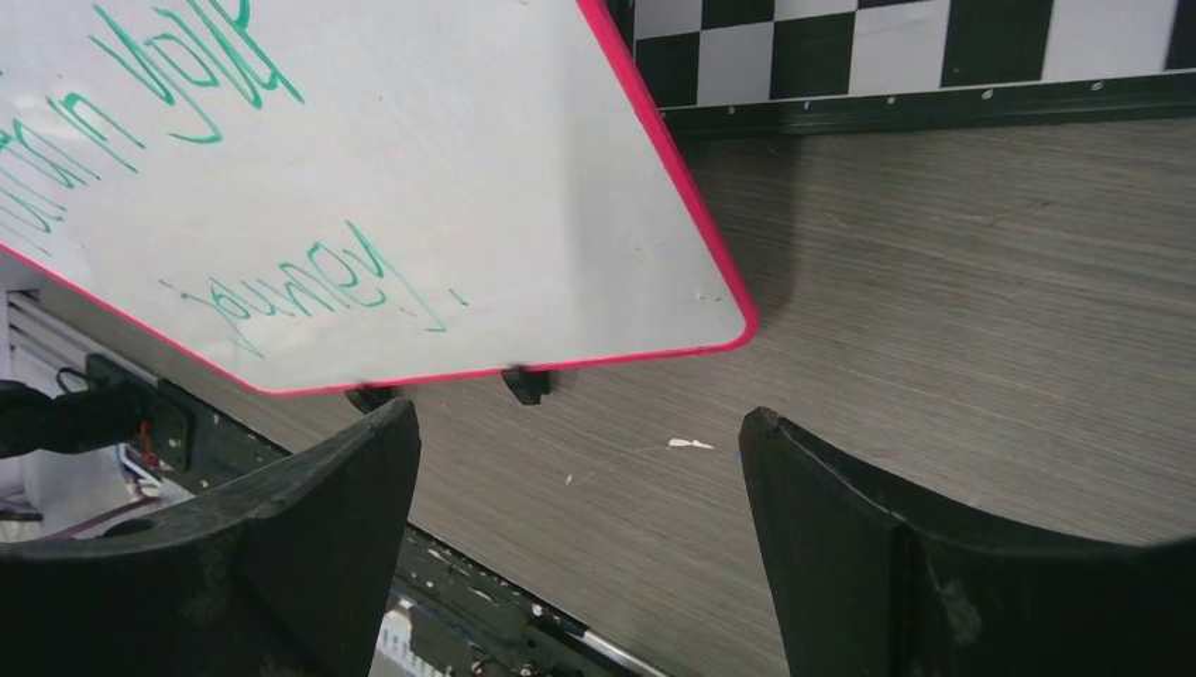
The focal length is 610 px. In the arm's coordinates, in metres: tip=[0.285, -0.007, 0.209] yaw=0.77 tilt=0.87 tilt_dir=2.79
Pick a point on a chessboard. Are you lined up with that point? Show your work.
Chessboard: at (728, 52)
Going straight down, the gripper lands at: (743, 346)
Offset right in the picture: about -0.012 m
Offset up in the picture: about 0.143 m
Picture right, in the arm's axes = (cos(yaw), sin(yaw)) = (cos(0.77), sin(0.77)) = (0.718, 0.696)
Picture up, in the arm's axes = (-sin(yaw), cos(yaw)) = (-0.696, 0.718)
Move = offset right * picture right + offset up * picture up = -0.012 * (0.718, 0.696) + 0.143 * (-0.696, 0.718) = (-0.108, 0.094) m
Target = tip + move = (0.285, -0.007) + (-0.108, 0.094) = (0.177, 0.087) m
Length of the move = sqrt((-0.108)^2 + 0.094^2) = 0.143 m
Lined up (within 0.02 m)? 0.143 >= 0.02, so no
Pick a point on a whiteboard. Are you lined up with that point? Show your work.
Whiteboard: at (358, 189)
Going straight down, the gripper lands at: (743, 346)
Offset right in the picture: about -0.142 m
Offset up in the picture: about 0.072 m
Picture right, in the arm's axes = (cos(yaw), sin(yaw)) = (cos(0.77), sin(0.77)) = (0.718, 0.696)
Picture up, in the arm's axes = (-sin(yaw), cos(yaw)) = (-0.696, 0.718)
Move = offset right * picture right + offset up * picture up = -0.142 * (0.718, 0.696) + 0.072 * (-0.696, 0.718) = (-0.152, -0.047) m
Target = tip + move = (0.285, -0.007) + (-0.152, -0.047) = (0.133, -0.054) m
Length of the move = sqrt((-0.152)^2 + (-0.047)^2) = 0.159 m
Lined up (within 0.02 m)? 0.159 >= 0.02, so no
